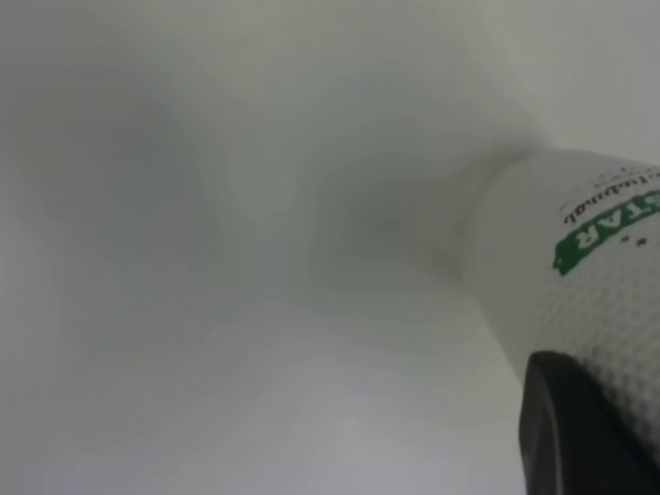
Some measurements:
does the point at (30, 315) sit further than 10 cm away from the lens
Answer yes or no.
yes
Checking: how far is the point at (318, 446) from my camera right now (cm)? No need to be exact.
It's 23 cm away.
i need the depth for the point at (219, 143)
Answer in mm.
206 mm, roughly.
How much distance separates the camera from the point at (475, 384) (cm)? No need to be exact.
I'd say 25 cm.
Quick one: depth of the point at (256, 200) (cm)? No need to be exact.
About 21 cm.
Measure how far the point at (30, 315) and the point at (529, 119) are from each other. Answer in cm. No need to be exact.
It comes to 18 cm.
